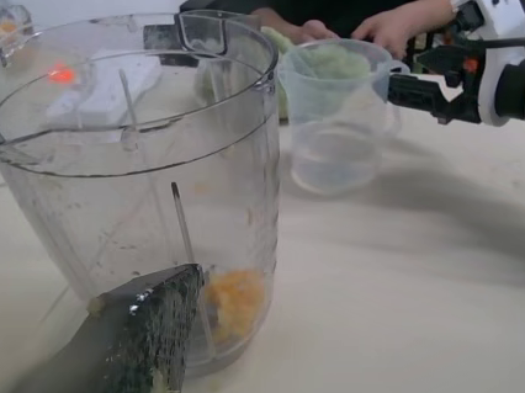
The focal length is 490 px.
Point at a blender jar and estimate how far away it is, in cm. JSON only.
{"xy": [131, 181], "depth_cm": 17.9}
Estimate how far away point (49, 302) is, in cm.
33.7
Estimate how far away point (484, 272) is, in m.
0.358
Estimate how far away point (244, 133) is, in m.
0.195
